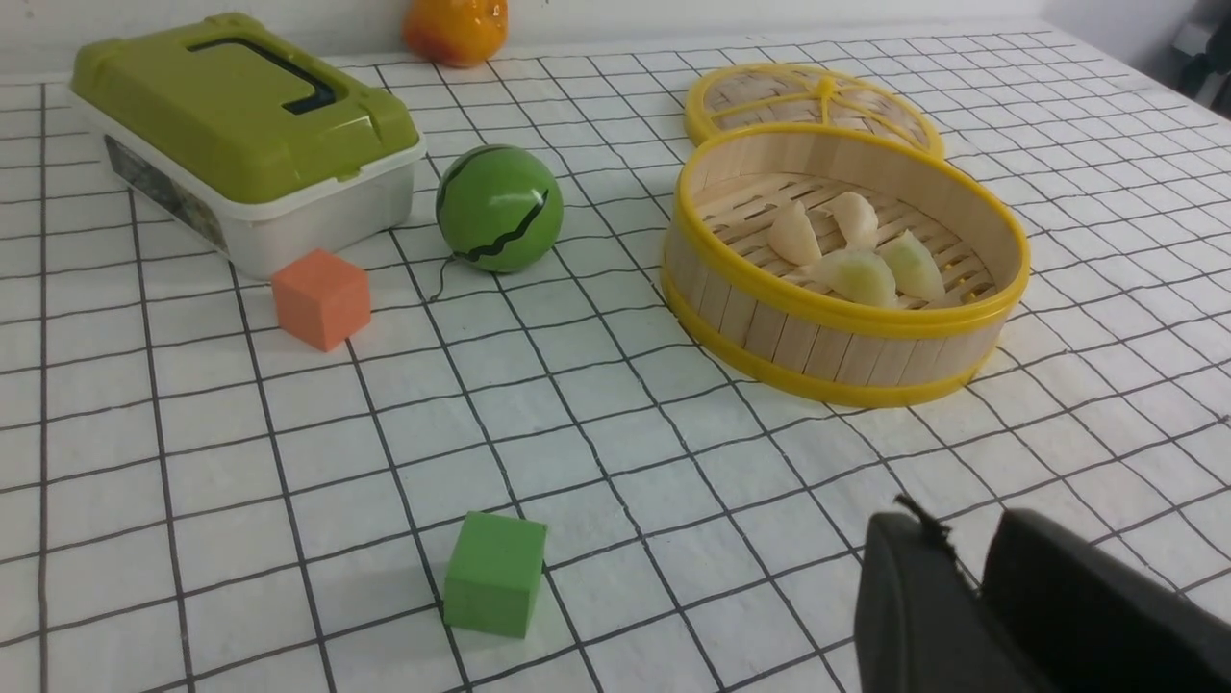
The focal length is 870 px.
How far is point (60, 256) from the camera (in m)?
0.498
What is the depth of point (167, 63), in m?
0.509
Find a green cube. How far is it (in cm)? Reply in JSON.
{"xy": [497, 551], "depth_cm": 35.0}
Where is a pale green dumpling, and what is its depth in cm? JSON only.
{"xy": [852, 270], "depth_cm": 50.4}
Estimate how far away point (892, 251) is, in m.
0.535
